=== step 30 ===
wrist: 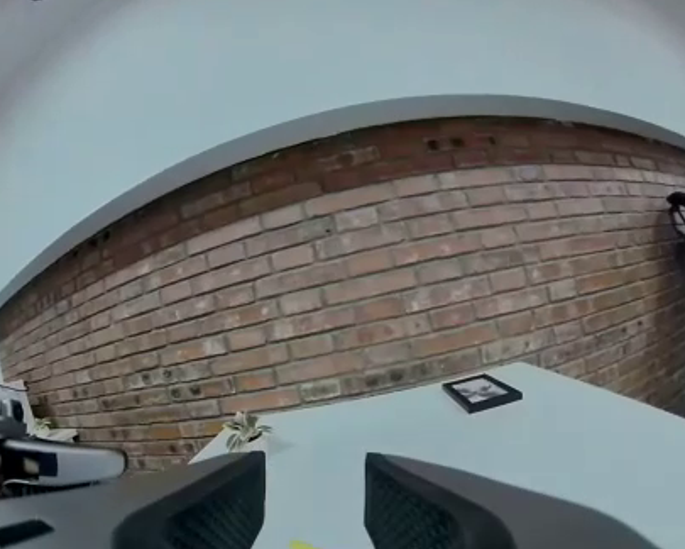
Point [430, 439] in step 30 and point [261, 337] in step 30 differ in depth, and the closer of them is point [430, 439] in step 30.
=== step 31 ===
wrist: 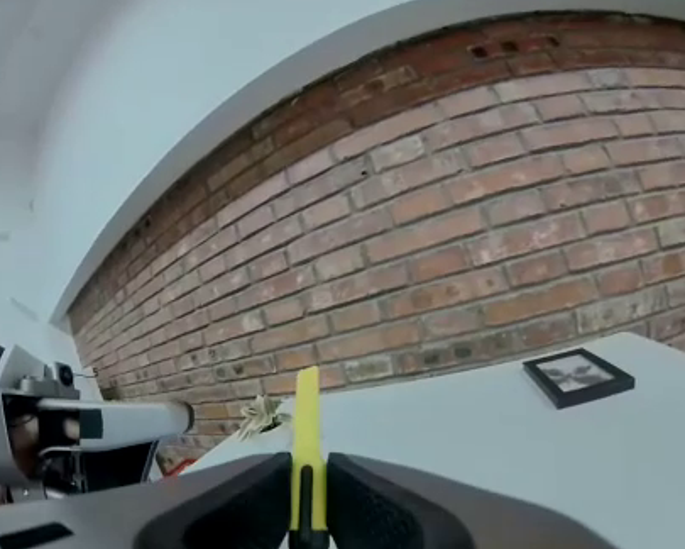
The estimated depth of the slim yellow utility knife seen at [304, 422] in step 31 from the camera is 10cm.
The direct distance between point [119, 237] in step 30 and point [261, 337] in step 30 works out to 62cm.
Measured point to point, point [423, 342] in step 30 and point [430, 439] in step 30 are 30cm apart.
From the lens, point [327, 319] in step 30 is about 63cm away.
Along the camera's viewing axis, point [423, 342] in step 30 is 61cm out.
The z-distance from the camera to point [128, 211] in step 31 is 66cm.
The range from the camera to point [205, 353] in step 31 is 68cm.
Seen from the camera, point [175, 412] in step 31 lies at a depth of 14cm.
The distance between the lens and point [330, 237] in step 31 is 56cm.
